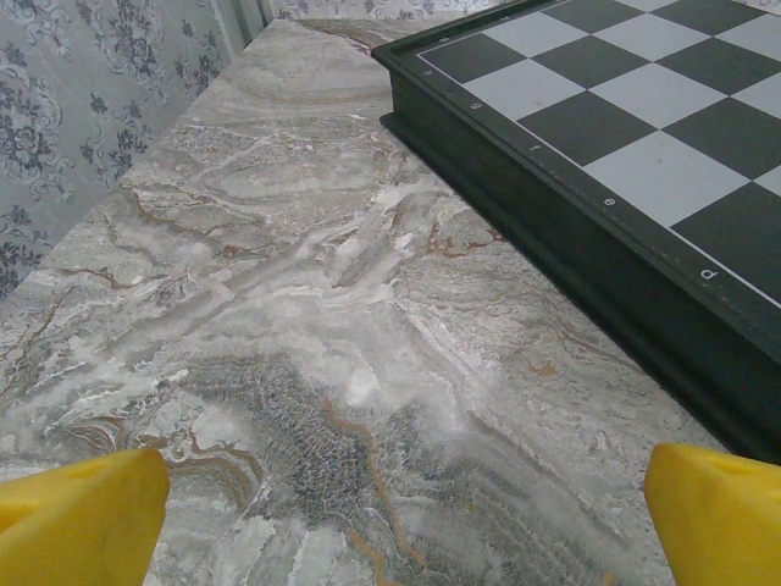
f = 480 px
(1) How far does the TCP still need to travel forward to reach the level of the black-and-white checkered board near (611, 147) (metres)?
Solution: 0.122
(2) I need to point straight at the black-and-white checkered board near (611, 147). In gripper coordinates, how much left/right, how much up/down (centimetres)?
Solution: right: 8.0, up: 4.4
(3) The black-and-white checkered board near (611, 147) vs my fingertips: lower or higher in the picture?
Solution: higher
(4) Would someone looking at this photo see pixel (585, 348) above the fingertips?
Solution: yes
